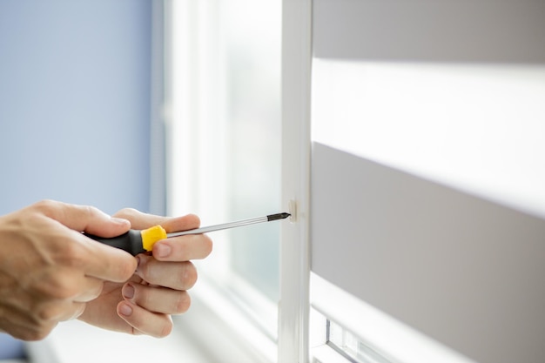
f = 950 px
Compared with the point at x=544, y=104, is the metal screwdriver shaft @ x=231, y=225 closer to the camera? No.
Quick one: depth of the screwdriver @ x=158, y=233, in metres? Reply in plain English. The camera sees the screwdriver @ x=158, y=233 at a depth of 0.687 m.
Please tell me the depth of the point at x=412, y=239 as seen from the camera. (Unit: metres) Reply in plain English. In camera coordinates, the point at x=412, y=239 has a depth of 0.653 m.
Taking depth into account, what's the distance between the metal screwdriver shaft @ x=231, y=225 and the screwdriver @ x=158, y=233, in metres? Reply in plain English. The Euclidean distance from the metal screwdriver shaft @ x=231, y=225 to the screwdriver @ x=158, y=233 measures 0.054 m.
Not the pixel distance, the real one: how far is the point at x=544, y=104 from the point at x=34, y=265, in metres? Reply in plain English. The distance separating the point at x=544, y=104 and the point at x=34, y=265 is roughly 0.347 m.
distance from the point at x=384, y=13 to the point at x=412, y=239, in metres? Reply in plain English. The distance of the point at x=384, y=13 from the point at x=412, y=239 is about 0.159 m.
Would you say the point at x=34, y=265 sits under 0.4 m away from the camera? No.
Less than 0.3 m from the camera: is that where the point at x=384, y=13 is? No.
